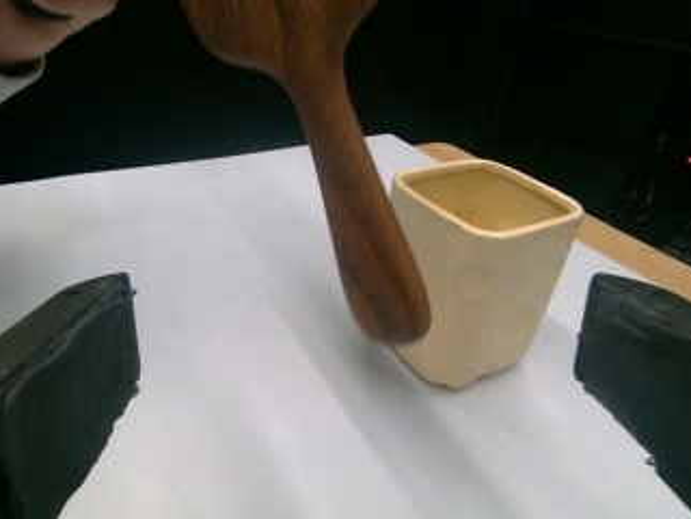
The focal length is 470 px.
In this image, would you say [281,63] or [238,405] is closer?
[281,63]

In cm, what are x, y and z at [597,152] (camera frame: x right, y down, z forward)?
(76.2, -32.5, 146.9)

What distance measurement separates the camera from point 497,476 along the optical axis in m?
0.239

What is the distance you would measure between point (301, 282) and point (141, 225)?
0.160 m

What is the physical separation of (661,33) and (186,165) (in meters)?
1.417

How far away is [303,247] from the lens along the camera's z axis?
0.398 meters

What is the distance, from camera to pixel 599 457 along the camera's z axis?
0.256 m

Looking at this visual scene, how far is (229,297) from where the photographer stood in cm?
33.5

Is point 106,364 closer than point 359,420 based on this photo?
Yes

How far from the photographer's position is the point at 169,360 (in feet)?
0.921

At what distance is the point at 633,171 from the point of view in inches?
59.53

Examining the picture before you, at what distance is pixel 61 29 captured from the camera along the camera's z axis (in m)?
0.224

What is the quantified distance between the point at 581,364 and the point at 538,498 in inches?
7.05

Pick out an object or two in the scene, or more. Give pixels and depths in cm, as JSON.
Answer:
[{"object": "cream cup", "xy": [480, 269], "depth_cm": 22.9}]

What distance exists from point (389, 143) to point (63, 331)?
593 millimetres

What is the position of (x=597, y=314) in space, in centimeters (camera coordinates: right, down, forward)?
(4.4, 1.0, 8.6)

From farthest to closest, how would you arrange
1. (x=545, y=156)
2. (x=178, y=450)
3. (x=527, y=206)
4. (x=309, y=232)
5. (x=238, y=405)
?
1. (x=545, y=156)
2. (x=309, y=232)
3. (x=527, y=206)
4. (x=238, y=405)
5. (x=178, y=450)

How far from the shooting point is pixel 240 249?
0.387 meters
